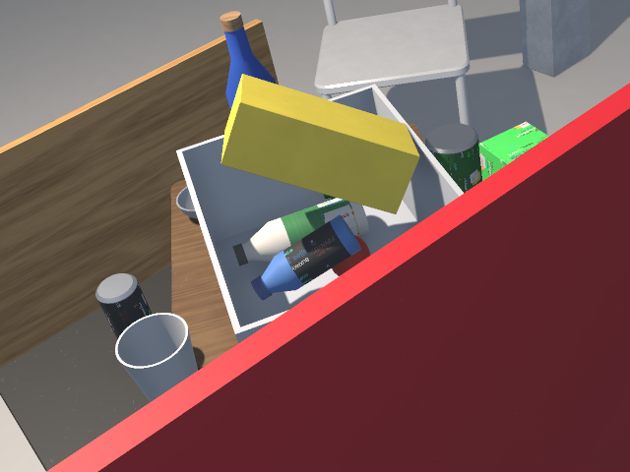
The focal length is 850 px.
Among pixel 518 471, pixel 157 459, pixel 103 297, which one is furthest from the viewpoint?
pixel 103 297

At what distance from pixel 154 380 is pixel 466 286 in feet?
1.774

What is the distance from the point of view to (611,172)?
0.582 m

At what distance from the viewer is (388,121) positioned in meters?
1.105

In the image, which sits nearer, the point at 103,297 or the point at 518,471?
the point at 518,471

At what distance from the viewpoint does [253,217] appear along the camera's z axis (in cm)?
128.4

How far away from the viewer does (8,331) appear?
5.102ft

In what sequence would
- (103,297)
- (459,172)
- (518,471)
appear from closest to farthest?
(518,471) < (103,297) < (459,172)

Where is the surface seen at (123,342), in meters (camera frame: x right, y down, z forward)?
(-0.228, 0.127, 1.012)

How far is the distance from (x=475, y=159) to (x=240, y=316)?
1.283 ft

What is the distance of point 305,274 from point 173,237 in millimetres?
322

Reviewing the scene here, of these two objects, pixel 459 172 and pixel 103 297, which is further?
pixel 459 172

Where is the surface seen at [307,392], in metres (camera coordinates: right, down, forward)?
(-0.004, 0.090, 0.487)

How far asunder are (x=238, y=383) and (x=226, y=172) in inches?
31.47

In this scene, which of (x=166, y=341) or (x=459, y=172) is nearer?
(x=166, y=341)

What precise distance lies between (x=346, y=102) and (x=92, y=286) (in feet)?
2.246

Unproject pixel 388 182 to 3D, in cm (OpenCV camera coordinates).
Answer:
(8.9, -6.5, 103.1)

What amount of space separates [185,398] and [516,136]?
0.668 m

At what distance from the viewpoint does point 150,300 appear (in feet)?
4.000

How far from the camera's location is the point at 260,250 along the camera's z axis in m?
1.185

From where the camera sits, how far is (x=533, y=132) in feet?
3.282

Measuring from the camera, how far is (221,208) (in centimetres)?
125.9

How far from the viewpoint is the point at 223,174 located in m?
1.227
